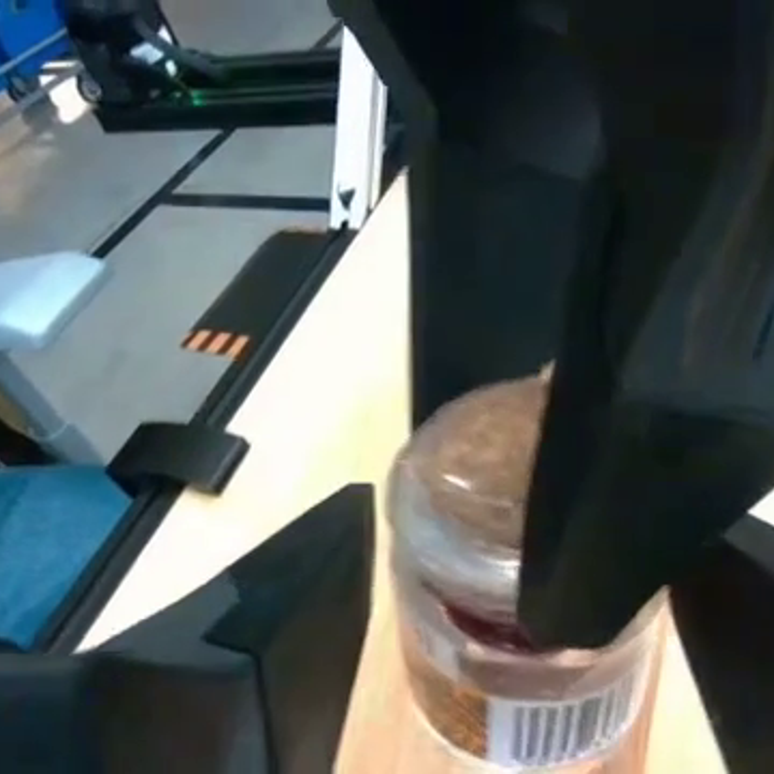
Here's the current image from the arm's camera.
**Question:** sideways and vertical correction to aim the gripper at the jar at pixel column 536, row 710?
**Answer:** 0.1 centimetres to the right, then 1.2 centimetres down.

